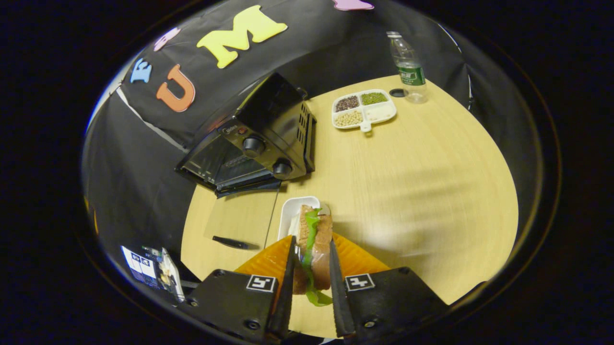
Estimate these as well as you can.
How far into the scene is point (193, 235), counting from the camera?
498 mm
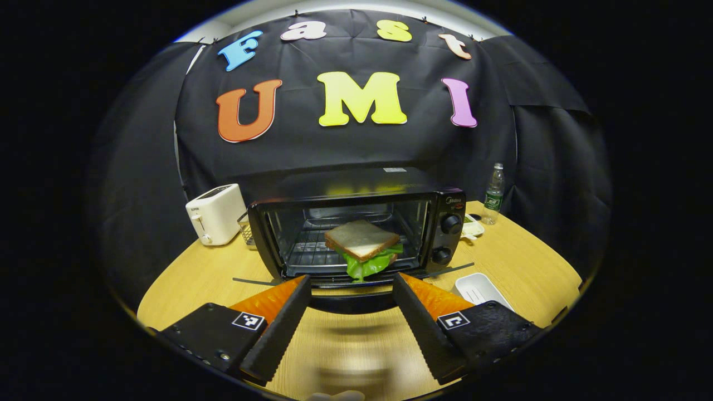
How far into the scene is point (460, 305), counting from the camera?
80 mm
